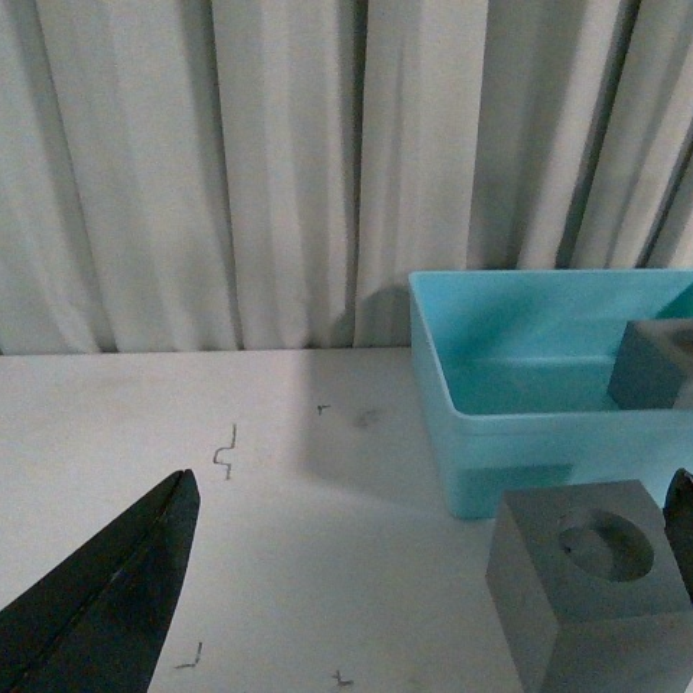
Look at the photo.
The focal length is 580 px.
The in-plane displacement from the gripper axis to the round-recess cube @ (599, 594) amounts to 10.4 cm to the right and 17.1 cm down.
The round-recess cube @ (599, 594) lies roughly 22.6 cm from the fingertips.
